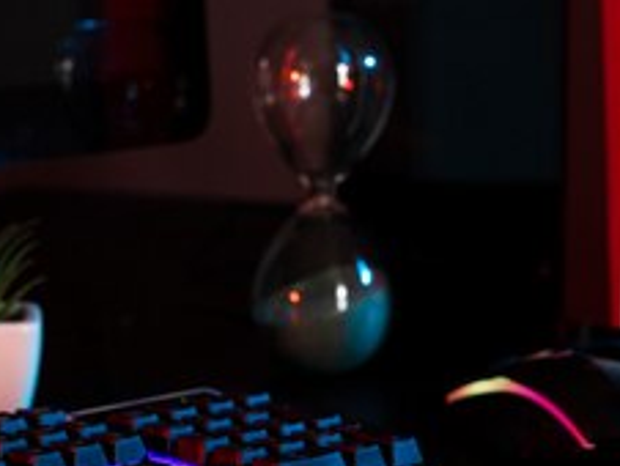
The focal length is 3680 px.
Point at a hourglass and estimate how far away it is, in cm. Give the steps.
Location: (322, 149)
Edge pixels: (322, 368), (325, 17)
Size in pixels = sqrt((325 - 322)**2 + (368 - 17)**2) = 351 px
Physical size ~ 15.4 cm
Depth = focal length * physical size / size in pixels = 3680 * 15.4 / 351 = 161.5 cm
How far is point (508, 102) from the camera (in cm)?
168.9
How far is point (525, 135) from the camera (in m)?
1.673
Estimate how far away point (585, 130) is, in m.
1.638
